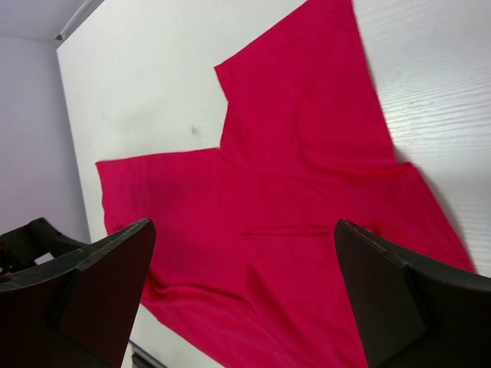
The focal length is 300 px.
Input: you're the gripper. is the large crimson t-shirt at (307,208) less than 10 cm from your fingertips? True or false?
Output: false
